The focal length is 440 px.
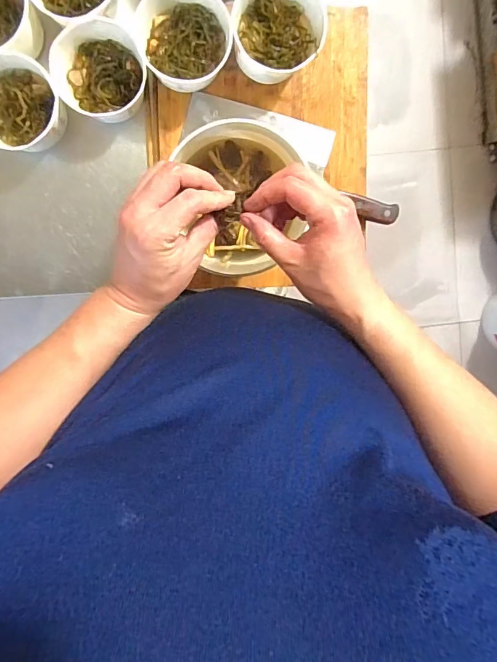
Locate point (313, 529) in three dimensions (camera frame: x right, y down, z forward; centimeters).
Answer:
(3.1, 9.3, 23.2)

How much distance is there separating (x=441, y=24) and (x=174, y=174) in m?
1.519

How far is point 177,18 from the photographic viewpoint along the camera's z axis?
0.512 m

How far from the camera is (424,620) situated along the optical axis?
20.3cm

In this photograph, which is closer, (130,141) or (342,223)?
(342,223)

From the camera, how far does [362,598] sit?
207mm

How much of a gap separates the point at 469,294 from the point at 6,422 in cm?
160.4

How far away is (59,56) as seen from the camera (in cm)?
49.6

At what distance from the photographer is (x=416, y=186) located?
1.478 m

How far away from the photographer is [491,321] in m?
1.617

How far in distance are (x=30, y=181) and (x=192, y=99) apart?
25.8 centimetres

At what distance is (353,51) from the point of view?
0.579m

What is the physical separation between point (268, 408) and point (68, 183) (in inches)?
19.26

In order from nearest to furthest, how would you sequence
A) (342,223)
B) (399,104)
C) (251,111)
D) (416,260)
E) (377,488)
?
(377,488) → (342,223) → (251,111) → (399,104) → (416,260)

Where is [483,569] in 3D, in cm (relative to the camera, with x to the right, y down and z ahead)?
(10.8, 10.7, 22.9)

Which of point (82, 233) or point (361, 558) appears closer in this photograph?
point (361, 558)

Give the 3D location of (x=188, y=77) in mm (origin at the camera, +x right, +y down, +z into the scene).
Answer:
(-80, -336, 528)

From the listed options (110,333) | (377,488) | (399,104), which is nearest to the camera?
(377,488)

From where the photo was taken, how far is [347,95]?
59.6cm

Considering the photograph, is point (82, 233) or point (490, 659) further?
point (82, 233)

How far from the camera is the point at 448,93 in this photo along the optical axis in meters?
1.370

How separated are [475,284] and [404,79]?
2.471 ft

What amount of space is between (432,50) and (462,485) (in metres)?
1.486
